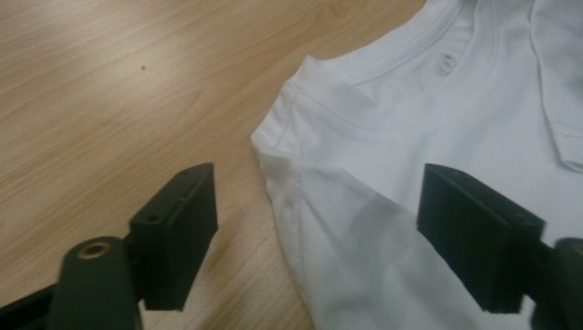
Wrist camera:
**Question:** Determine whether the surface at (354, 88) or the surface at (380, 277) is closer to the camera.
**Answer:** surface at (380, 277)

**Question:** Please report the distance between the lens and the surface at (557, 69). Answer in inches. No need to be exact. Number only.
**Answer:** 6

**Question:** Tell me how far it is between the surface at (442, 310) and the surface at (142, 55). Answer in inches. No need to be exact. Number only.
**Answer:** 7

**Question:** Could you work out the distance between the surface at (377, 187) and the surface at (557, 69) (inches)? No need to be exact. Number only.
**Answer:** 5

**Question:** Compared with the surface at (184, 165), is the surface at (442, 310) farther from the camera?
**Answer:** No.

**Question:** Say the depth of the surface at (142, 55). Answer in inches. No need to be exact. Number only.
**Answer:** 6

